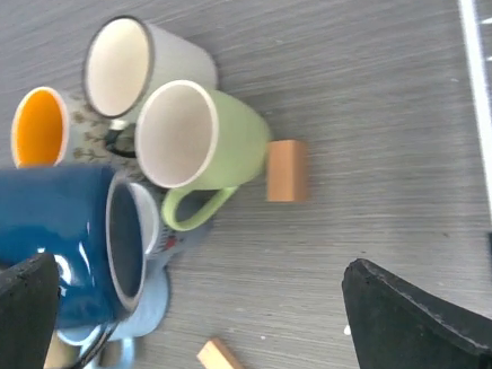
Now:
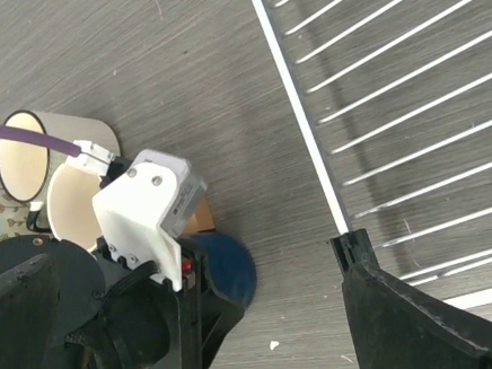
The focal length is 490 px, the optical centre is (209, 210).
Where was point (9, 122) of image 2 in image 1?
[109, 26]
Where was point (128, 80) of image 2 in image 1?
[243, 9]
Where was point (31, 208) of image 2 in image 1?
[112, 126]
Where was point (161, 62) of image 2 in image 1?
out of view
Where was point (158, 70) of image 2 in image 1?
[283, 4]
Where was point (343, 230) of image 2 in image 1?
out of view
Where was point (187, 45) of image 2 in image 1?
out of view
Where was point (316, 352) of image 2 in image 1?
hidden
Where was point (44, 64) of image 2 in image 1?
out of view
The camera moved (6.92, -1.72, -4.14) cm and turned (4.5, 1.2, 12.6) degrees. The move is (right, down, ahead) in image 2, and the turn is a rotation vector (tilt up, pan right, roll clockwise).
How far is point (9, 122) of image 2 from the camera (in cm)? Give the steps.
In image 1: (109, 26)
Lens distortion: small
With the camera's turn undone = (109, 26) rotated by (-4.5, -1.2, -12.6) degrees = (68, 94)
Parallax in x = 68 - 9 = 59 px
Pixels from centre = 68 - 209 = -141 px
Depth = (focal length * move right - pixels from centre * move ahead) / parallax = (490 * 6.92 - (-141) * (-4.14)) / 59 = (3390.8 - 583.74) / 59 = 2807.06 / 59 = 47.6 cm
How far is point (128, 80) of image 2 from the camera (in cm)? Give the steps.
In image 1: (243, 9)
Lens distortion: small
With the camera's turn undone = (243, 9) rotated by (-4.5, -1.2, -12.6) degrees = (193, 51)
Parallax in x = 193 - 128 = 65 px
Pixels from centre = 193 - 209 = -16 px
Depth = (focal length * move right - pixels from centre * move ahead) / parallax = (490 * 6.92 - (-16) * (-4.14)) / 65 = (3390.8 - 66.24) / 65 = 3324.56 / 65 = 51.1 cm
